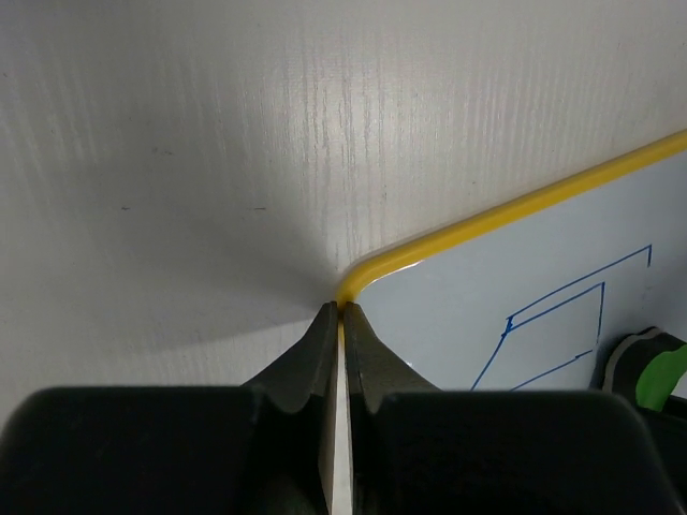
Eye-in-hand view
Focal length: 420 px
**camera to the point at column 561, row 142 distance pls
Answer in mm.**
146 mm or so.

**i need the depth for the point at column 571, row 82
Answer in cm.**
Looks like 13.7 cm.

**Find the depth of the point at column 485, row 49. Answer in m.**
Roughly 0.127 m from the viewpoint.

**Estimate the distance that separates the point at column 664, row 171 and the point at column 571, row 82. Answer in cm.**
Just about 5.9 cm.

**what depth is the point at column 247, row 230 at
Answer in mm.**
Roughly 135 mm.

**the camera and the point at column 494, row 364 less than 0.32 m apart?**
Yes

